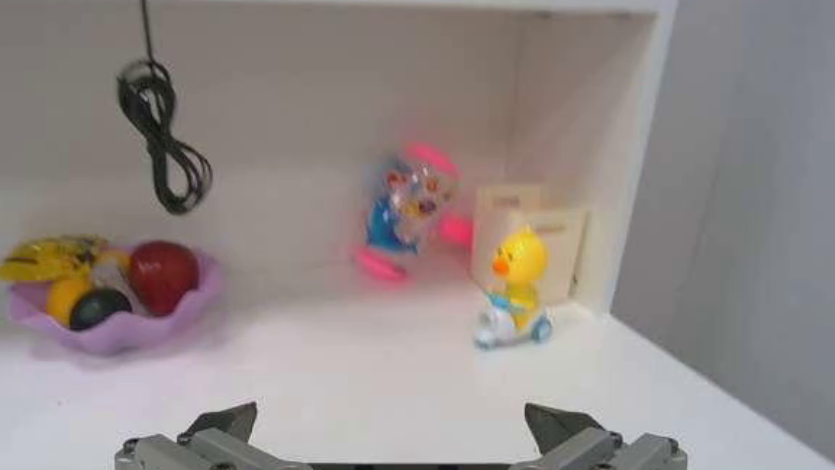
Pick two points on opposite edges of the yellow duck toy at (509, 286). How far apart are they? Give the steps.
True size ≈ 11.1 cm
Opposite edges: (507, 236), (513, 342)
Apparent size = √((513 - 507)² + (342 - 236)²) = 106 px
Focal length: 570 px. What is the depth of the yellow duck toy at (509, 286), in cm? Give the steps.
Depth = focal length × true size / apparent size = 570 × 11.1 / 106 = 59.7 cm
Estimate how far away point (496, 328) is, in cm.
58.4
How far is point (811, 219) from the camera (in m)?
0.83
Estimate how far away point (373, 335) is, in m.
0.62
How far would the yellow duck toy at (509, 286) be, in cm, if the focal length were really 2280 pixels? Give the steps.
Depth = focal length × true size / apparent size = 2280 × 11.1 / 106 = 238.8 cm
